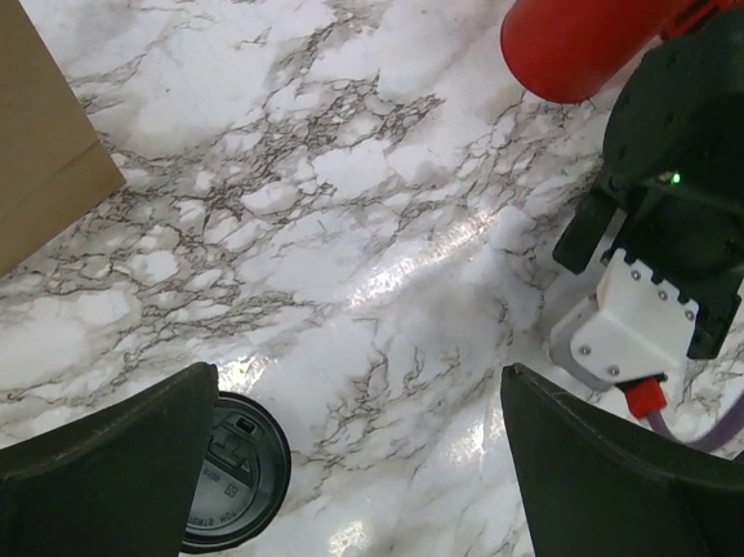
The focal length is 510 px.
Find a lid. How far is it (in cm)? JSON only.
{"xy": [248, 463], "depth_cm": 30.9}
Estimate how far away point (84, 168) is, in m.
0.30
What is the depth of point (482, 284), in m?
0.39
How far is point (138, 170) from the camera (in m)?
0.35
